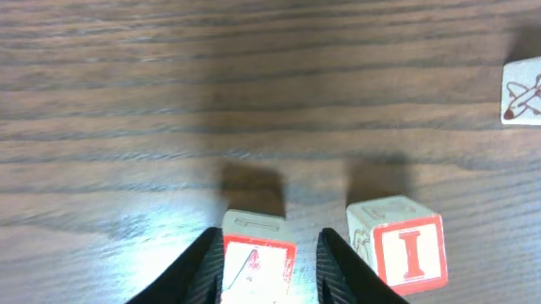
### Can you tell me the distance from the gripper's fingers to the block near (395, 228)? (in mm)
57

